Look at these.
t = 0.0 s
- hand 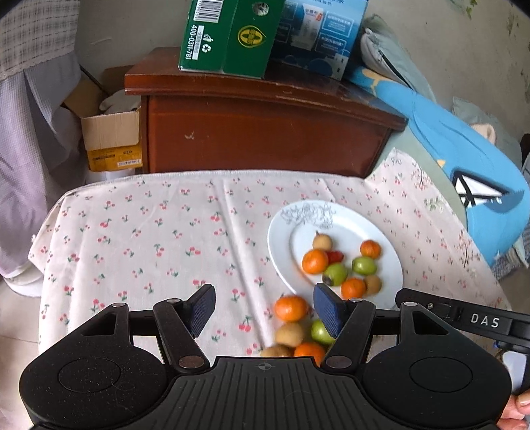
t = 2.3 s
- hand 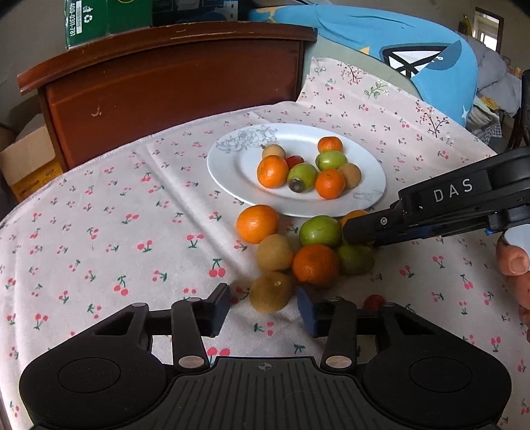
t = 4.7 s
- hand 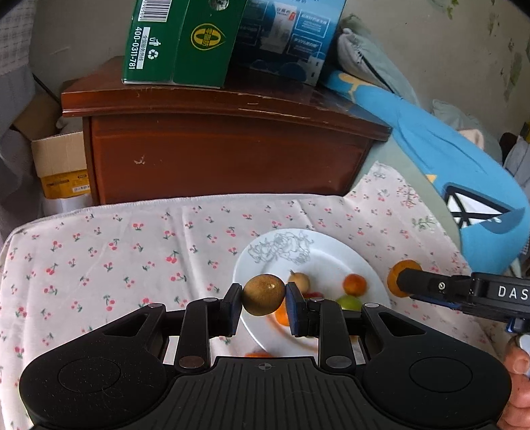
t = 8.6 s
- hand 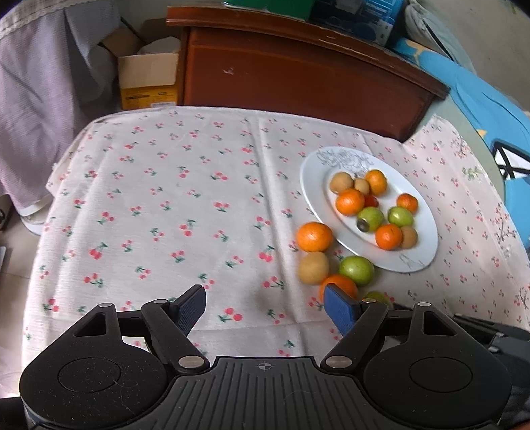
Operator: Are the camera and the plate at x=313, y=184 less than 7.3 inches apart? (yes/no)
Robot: No.
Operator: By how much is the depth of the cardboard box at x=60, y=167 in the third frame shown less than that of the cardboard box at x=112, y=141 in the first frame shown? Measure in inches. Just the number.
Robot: 3.4
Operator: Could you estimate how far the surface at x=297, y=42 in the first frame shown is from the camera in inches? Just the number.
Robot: 19.0
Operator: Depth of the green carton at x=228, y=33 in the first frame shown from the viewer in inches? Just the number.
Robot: 9.8
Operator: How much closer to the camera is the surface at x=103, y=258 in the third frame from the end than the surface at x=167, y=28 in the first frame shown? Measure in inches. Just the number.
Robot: 13.0
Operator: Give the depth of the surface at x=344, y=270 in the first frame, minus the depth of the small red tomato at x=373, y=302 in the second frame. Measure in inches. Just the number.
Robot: 5.2
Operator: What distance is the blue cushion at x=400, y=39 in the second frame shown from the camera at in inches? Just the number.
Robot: 10.8
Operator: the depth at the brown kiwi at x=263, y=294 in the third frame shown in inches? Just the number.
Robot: 5.4
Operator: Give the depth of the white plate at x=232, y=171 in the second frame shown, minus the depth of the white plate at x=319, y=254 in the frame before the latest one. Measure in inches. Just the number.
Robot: -3.0
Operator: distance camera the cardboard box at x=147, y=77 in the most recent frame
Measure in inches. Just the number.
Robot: 15.7
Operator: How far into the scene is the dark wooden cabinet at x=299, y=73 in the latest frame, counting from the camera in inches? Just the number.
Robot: 13.2
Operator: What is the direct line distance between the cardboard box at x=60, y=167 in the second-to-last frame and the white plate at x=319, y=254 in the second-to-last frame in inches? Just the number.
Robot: 18.1
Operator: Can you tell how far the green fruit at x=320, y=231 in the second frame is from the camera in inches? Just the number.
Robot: 7.2
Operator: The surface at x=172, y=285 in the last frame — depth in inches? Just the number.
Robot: 7.2
